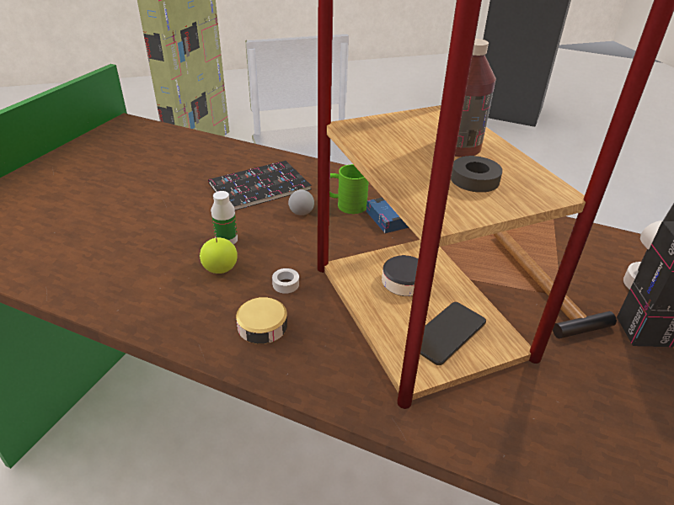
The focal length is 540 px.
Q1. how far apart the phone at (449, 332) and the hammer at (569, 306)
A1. roughly 23.5 cm

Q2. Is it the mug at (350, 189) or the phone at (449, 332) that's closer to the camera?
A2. the phone

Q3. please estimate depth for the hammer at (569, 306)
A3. roughly 96.0 cm

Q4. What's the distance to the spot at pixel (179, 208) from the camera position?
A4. roughly 122.3 cm

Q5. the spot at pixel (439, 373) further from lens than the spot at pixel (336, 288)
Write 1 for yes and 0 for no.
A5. 0

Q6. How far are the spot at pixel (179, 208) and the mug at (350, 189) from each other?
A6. roughly 38.9 cm

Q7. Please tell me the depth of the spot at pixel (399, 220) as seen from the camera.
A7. roughly 115.8 cm

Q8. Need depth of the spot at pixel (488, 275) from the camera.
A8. roughly 106.0 cm

